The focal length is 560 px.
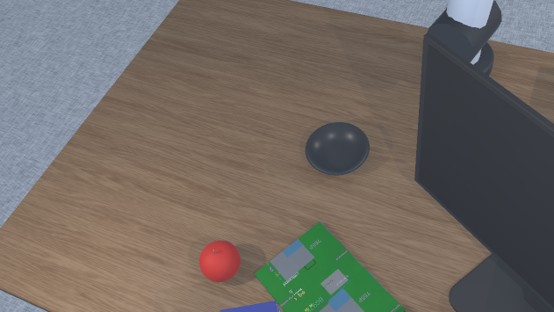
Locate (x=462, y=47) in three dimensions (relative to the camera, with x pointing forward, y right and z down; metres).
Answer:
(1.011, 0.340, -0.200)

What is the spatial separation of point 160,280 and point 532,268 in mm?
593

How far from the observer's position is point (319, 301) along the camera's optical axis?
898 millimetres

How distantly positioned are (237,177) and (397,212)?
1.002 feet

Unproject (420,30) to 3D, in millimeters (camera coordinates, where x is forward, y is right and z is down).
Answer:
(1208, 315, -274)

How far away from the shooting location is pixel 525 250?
0.73 metres

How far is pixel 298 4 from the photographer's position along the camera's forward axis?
1317 millimetres

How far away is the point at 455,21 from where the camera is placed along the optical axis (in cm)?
99.7

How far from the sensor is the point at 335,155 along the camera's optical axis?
105.6cm

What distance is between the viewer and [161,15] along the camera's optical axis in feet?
8.51

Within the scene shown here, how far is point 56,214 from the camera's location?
109.0 centimetres

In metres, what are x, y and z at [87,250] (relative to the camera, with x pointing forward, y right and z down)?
(1.036, -0.338, 0.168)

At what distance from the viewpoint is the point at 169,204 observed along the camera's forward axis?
3.481 ft

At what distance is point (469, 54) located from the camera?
3.320 feet
